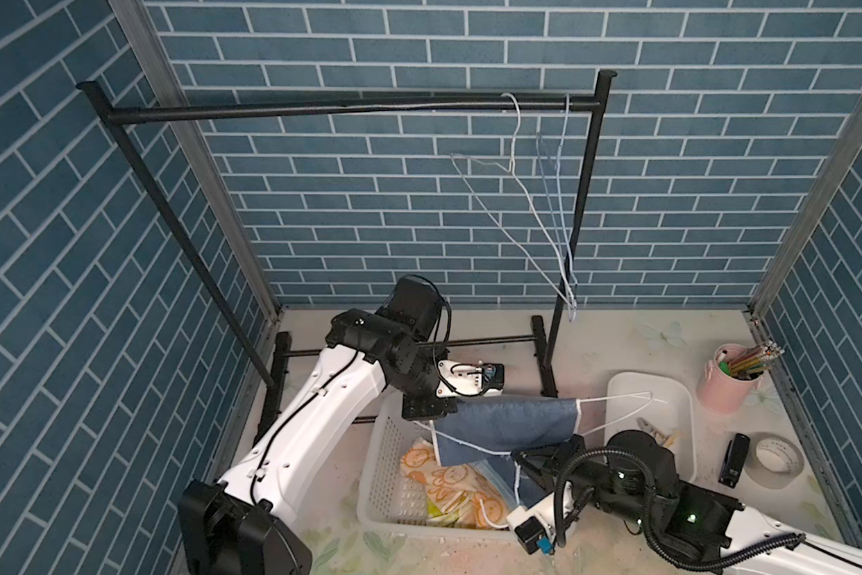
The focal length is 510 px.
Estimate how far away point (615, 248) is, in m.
1.122
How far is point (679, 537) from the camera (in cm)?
55.6
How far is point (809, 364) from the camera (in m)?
1.089
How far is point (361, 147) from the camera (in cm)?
95.9
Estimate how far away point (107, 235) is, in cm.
74.3
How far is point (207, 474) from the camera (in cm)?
100.3
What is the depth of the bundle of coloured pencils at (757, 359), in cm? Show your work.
Endpoints: (730, 369), (784, 349)
Physical size ≈ 10.1 cm
Apparent size = √((784 − 730)² + (369 − 349)²) = 58 px
Distance = focal length × physical size ÷ apparent size = 510 × 10.1 ÷ 58 = 88.8 cm
